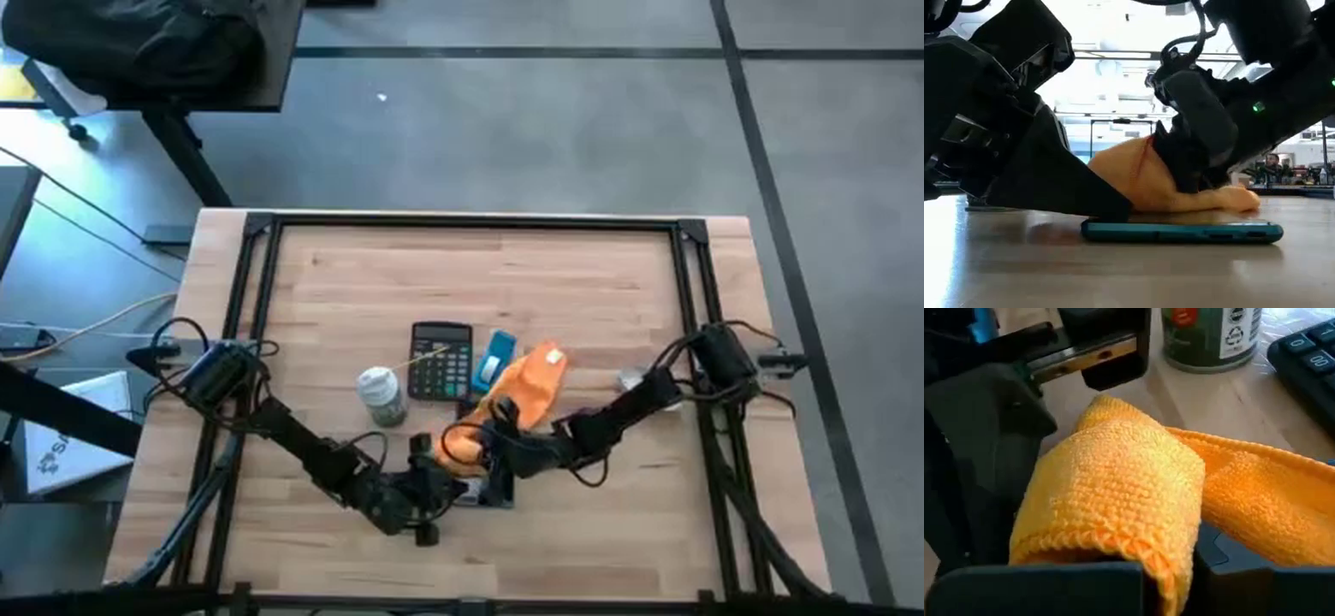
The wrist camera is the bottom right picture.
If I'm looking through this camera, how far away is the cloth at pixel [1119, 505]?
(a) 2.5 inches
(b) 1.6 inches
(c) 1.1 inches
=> (a) 2.5 inches
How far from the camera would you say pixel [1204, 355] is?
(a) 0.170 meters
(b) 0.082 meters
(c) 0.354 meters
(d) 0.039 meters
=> (a) 0.170 meters
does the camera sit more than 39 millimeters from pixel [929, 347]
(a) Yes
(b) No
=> (a) Yes
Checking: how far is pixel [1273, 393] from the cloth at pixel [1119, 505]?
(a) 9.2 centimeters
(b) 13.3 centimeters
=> (b) 13.3 centimeters
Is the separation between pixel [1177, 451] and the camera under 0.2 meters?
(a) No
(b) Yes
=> (b) Yes
